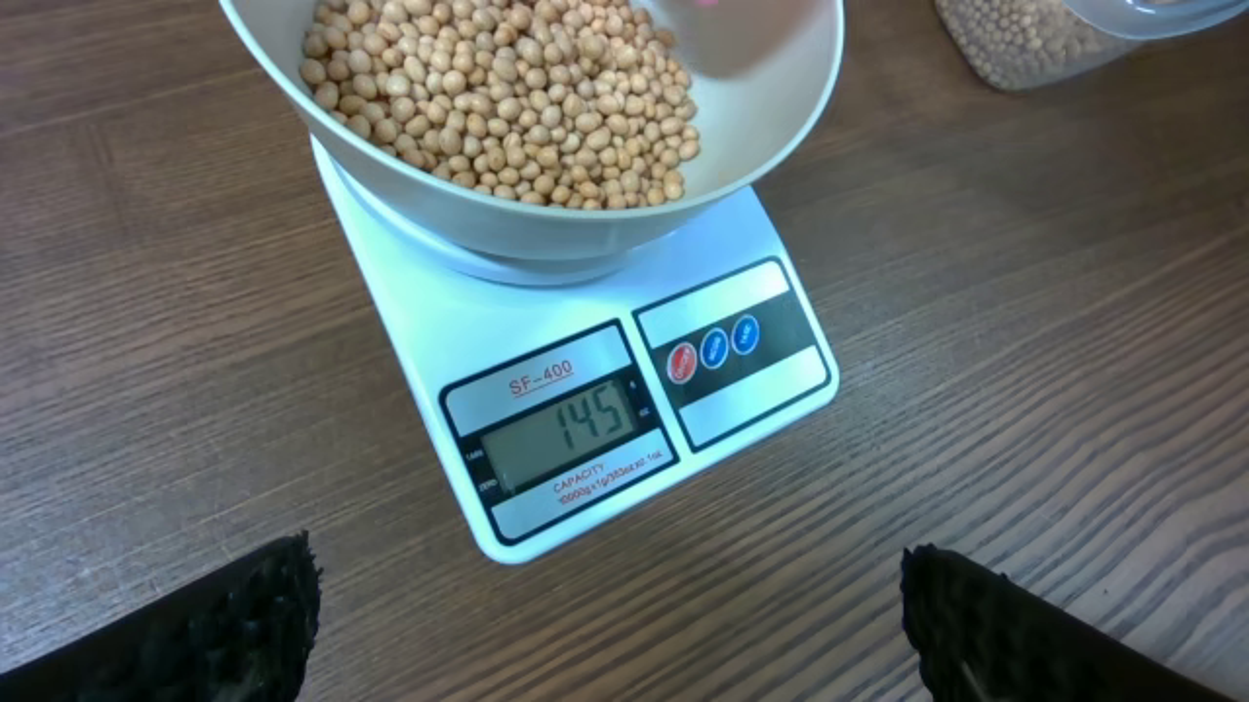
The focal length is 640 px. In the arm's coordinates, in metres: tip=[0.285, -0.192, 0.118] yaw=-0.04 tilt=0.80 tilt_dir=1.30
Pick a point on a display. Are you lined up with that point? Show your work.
Display: pixel (566, 422)
Going straight down, the gripper lands at: (534, 567)
Error right in the image: about 0.006 m
Error up in the image: about 0.047 m
Image right, in the arm's axes = (cos(yaw), sin(yaw)) = (cos(-0.04), sin(-0.04)) = (0.999, -0.040)
Image up, in the arm's axes = (-sin(yaw), cos(yaw)) = (0.040, 0.999)
Move = error right * image right + error up * image up = 0.006 * (0.999, -0.040) + 0.047 * (0.040, 0.999) = (0.008, 0.047) m
Goal = tip + move = (0.285, -0.192) + (0.008, 0.047) = (0.293, -0.145) m
Length of the move = sqrt(0.008^2 + 0.047^2) = 0.048 m
Lined up (within 0.02 m)? 0.048 >= 0.02, so no
